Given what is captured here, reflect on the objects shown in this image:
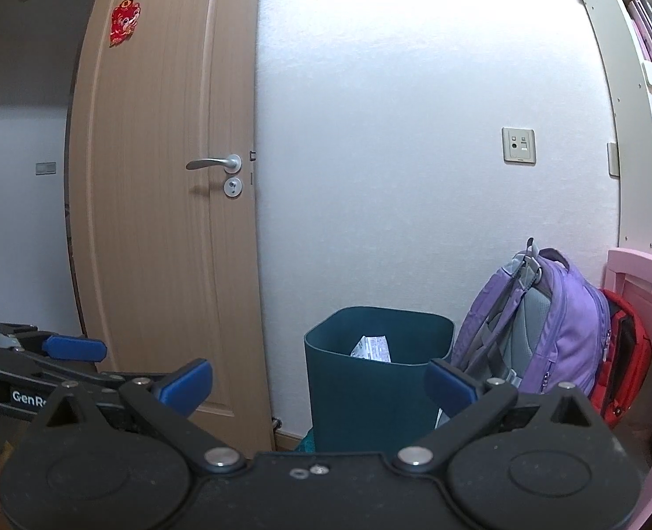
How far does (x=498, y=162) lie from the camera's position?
2.213ft

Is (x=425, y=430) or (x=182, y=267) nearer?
(x=425, y=430)

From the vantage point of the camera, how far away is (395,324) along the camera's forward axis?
61.0cm

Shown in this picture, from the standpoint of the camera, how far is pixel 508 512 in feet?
0.112

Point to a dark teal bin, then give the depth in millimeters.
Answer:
(376, 382), 405 millimeters

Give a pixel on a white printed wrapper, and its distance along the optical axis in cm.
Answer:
[372, 349], 56.3 cm

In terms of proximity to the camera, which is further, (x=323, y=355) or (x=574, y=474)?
(x=323, y=355)

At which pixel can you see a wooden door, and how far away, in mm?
(164, 232), 891 mm

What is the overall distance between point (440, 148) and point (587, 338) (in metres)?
0.538

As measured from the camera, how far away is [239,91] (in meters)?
0.793

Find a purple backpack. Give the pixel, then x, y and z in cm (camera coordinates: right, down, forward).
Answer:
[539,320], at (33.6, 8.3, 42.8)

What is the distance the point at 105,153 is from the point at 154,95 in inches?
10.28

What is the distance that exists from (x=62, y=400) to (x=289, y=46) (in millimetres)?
1006

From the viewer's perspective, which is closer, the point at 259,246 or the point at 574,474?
the point at 574,474

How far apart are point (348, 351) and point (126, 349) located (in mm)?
869

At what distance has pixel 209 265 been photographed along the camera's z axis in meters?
0.892

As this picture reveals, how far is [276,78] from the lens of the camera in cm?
83.9

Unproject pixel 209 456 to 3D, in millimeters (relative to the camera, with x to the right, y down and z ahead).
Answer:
(-23, 37, 53)

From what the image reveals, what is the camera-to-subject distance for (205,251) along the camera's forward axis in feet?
2.907

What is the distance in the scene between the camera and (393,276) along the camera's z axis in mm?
829

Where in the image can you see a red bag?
(623,356)

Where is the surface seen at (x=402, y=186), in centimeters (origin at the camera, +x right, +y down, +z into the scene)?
(19.0, -19.6, 77.9)
